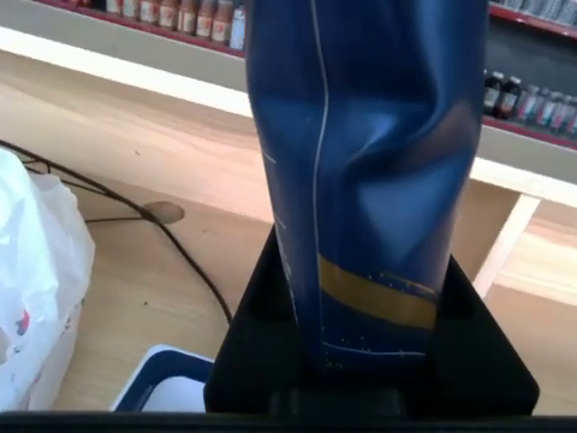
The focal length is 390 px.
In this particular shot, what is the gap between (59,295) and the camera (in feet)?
0.887

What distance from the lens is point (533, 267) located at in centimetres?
43.8

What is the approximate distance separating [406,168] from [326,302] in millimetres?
25

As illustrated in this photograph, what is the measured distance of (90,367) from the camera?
0.286 meters

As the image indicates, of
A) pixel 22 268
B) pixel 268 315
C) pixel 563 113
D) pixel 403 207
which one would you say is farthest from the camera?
pixel 563 113

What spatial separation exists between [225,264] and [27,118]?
0.287 m

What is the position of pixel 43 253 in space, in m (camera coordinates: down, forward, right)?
(0.026, 0.287, -0.170)

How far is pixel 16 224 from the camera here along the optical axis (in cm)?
30.4

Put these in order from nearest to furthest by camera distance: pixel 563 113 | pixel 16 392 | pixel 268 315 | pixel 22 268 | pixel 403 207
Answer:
1. pixel 403 207
2. pixel 268 315
3. pixel 16 392
4. pixel 22 268
5. pixel 563 113

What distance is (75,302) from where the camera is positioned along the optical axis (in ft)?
0.914

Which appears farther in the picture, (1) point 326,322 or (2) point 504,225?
(2) point 504,225

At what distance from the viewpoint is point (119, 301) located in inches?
13.60

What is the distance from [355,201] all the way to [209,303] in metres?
0.335

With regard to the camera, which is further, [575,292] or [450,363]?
[575,292]

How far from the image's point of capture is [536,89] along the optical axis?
1684 mm

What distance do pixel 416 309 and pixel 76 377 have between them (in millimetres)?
287

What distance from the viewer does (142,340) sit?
31.4 cm

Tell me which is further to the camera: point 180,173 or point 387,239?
point 180,173

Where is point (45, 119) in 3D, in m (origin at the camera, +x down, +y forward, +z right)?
(-0.110, 0.466, -0.275)

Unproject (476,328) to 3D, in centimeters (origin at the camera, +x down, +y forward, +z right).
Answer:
(2.2, 7.4, 3.7)

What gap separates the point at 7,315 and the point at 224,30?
1370mm

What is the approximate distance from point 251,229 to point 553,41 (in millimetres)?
1867

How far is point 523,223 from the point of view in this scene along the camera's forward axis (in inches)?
12.62
